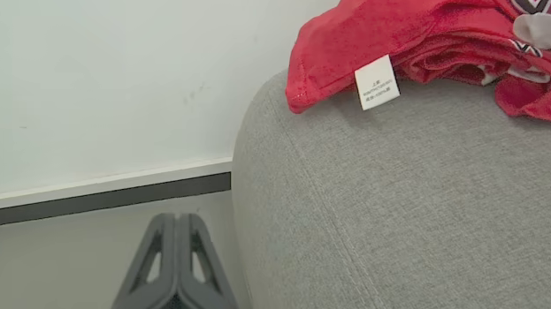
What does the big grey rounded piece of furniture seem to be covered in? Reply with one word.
Fabric

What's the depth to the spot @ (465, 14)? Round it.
32 centimeters

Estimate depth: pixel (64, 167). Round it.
72 centimeters

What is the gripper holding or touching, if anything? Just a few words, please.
Nothing at all

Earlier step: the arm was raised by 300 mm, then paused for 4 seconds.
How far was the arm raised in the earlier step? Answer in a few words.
By 300 mm

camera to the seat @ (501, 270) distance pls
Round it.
23 centimeters

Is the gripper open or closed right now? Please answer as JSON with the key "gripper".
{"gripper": "closed"}

